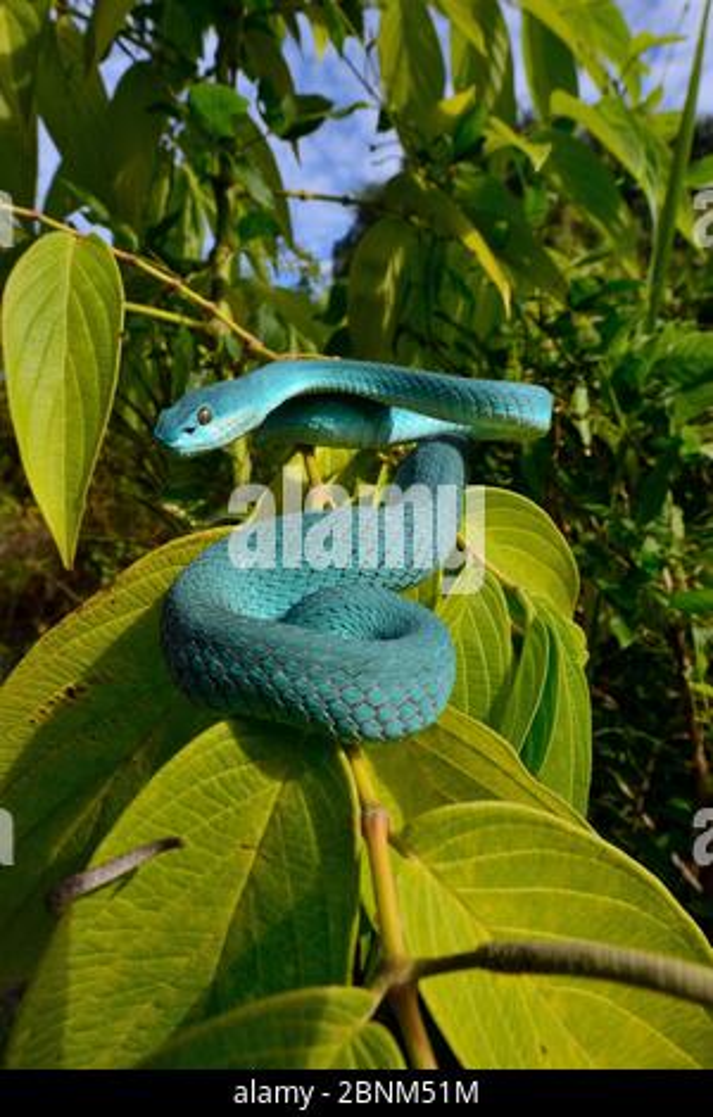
Query: What's the spatial distance between the plant stem at pixel (390, 916) and the green leaf at pixel (203, 901)? Answer in a sentence.
Result: The distance is about 52 mm.
Query: depth from camera for the plant stem at pixel (390, 916)
Tell me briefly.
Result: 405 mm from the camera.
Query: For this image, determine the depth of the point at (428, 894). Tell me briefly.
Result: Depth: 420 mm.
Query: Looking at this photo, what's the depth of the green leaf at pixel (203, 901)? Answer in a sentence.
Result: I'd estimate 419 mm.
